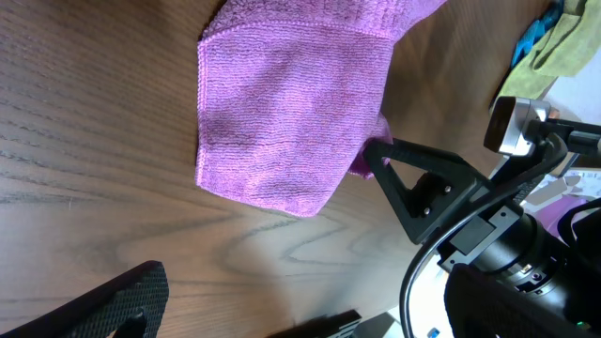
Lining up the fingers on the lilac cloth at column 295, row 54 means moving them 0.5 cm left and 5.2 cm up.
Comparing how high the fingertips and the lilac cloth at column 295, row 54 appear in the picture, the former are lower.
